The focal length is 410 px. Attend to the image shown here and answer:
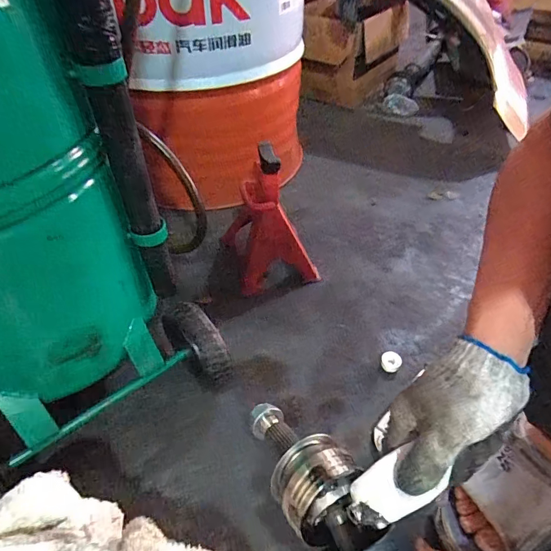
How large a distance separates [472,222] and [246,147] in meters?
0.587

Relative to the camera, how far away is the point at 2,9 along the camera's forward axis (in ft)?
1.070

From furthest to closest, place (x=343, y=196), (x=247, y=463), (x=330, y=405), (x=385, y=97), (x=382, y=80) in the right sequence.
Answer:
(x=382, y=80)
(x=385, y=97)
(x=343, y=196)
(x=330, y=405)
(x=247, y=463)

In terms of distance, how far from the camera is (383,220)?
103.5 centimetres

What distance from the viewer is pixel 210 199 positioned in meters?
1.052

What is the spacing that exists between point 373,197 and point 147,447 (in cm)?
80.9

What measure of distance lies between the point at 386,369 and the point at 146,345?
413mm

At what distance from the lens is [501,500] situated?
1.629ft

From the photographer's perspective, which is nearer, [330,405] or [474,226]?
[330,405]

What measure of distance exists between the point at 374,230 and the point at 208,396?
0.573 meters

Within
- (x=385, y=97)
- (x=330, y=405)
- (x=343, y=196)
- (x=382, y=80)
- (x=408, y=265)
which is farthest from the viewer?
(x=382, y=80)

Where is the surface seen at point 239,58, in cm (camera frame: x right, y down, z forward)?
(-7.4, -45.1, 84.9)

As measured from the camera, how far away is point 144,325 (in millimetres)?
625

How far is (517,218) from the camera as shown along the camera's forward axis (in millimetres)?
379

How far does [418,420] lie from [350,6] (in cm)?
139.4

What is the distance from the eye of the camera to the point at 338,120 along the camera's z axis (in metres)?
1.557

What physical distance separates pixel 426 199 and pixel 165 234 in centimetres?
79.7

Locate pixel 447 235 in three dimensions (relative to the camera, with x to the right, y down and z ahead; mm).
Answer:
(413, -96, 983)

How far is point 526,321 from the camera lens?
34.1cm

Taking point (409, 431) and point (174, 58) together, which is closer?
point (409, 431)

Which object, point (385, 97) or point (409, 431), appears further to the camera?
point (385, 97)

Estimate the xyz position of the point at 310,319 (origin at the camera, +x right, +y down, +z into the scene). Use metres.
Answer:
(0.069, 0.087, 0.817)

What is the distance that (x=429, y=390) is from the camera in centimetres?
33.1
